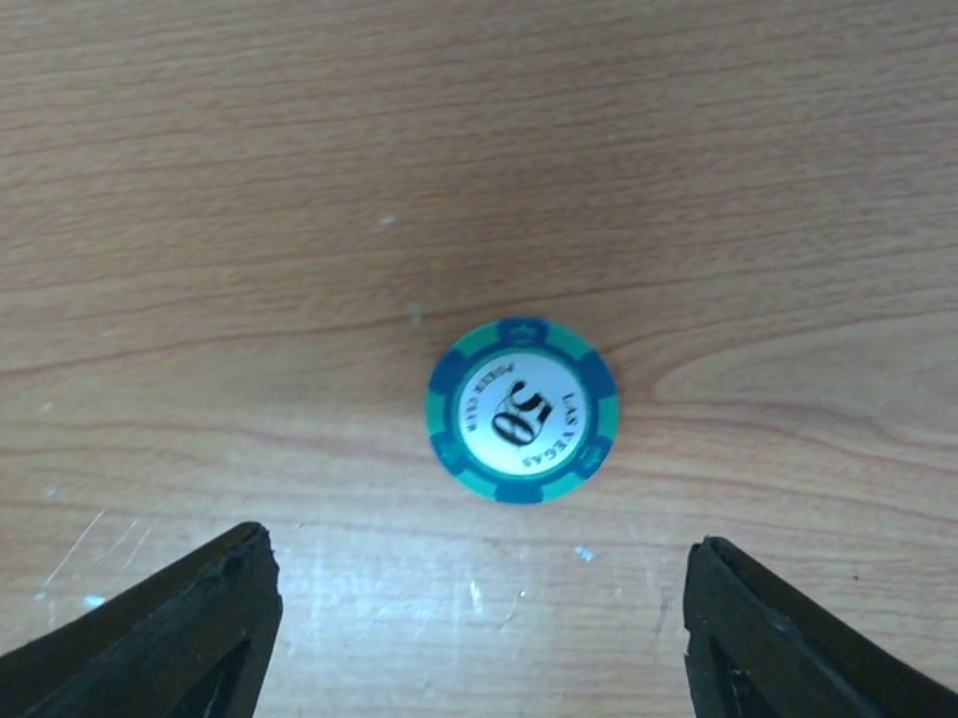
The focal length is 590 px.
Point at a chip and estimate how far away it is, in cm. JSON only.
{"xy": [524, 395], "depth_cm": 12.1}
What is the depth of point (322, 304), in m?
0.122
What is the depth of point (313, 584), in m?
0.134
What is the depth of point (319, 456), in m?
0.128
